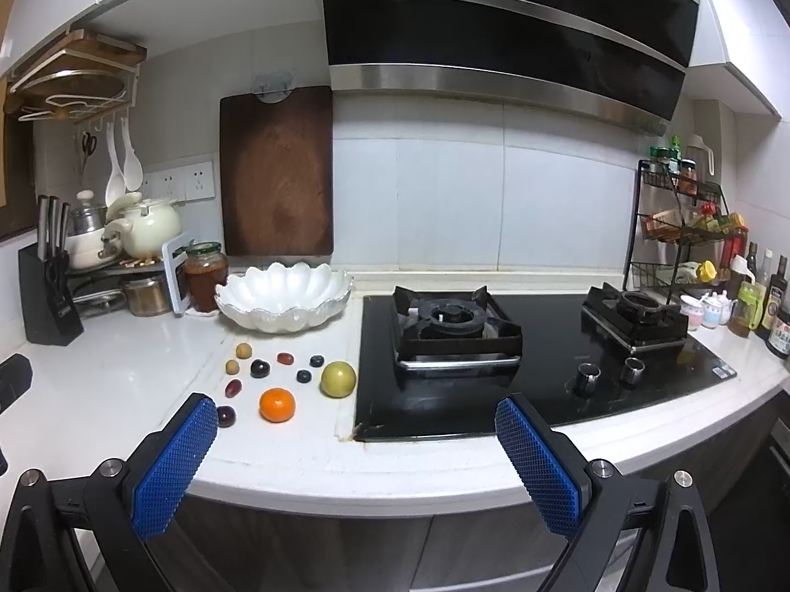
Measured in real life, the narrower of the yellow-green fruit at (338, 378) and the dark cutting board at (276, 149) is the yellow-green fruit.
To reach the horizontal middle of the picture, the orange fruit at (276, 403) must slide right.
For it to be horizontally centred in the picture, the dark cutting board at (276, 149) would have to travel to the right.
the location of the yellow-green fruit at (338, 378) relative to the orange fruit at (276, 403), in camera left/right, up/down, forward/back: 2.9 inches right, 0.9 inches up and 1.6 inches forward
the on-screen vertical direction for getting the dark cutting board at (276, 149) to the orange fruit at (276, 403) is down
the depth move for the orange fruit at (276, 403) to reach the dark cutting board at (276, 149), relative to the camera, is farther
